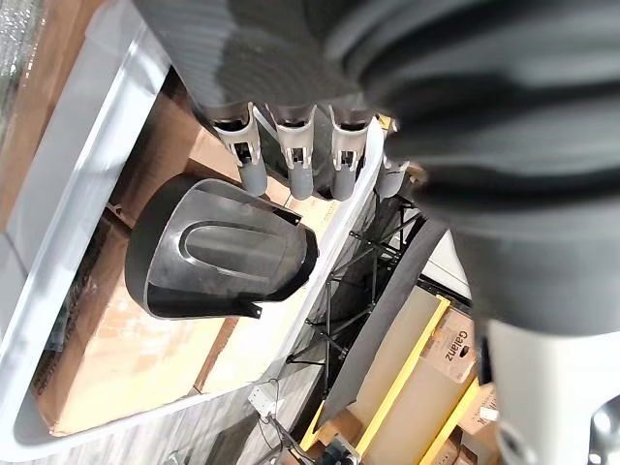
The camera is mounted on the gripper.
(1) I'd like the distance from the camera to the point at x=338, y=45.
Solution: 5.9 cm.
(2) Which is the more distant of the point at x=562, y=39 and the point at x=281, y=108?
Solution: The point at x=281, y=108.
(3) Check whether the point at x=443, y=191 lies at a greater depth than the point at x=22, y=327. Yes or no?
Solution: No.
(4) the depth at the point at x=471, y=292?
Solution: 6.7 cm.
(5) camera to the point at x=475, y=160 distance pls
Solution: 5.3 cm.
